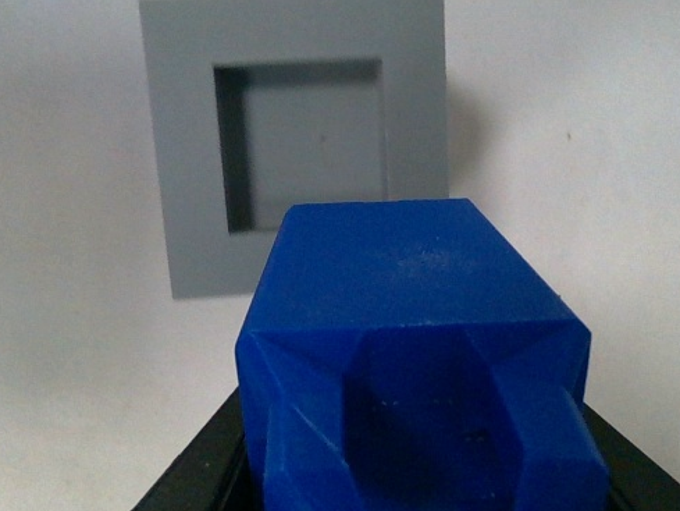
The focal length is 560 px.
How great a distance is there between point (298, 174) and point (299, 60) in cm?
3.7

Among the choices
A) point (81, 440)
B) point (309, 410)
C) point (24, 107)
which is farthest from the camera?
point (81, 440)

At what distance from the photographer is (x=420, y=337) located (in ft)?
0.229

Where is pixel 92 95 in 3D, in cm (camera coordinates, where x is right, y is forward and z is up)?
(-10.8, 24.0, 7.0)

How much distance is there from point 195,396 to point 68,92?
0.148 m

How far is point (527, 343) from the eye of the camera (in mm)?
70

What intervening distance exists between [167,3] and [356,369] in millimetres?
137

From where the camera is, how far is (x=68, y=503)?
26.1cm

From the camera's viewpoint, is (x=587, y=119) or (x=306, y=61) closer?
(x=306, y=61)

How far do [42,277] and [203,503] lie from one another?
0.217m

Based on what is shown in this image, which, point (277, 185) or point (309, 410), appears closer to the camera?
point (309, 410)

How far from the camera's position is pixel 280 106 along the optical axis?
0.183m

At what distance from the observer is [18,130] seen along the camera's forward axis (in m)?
0.238

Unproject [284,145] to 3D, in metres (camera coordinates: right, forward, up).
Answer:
(-0.018, 0.185, 0.037)

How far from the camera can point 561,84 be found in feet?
0.869

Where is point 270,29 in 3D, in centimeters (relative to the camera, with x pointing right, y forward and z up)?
(-2.1, 16.5, 6.7)

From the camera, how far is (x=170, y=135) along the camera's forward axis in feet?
0.555

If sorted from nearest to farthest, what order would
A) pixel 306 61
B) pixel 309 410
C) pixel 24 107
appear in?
pixel 309 410
pixel 306 61
pixel 24 107

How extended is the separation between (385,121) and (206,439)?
0.410ft

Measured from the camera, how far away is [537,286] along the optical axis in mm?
80

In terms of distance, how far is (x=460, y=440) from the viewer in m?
0.070

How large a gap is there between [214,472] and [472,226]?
0.066 metres

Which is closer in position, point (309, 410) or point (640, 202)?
point (309, 410)
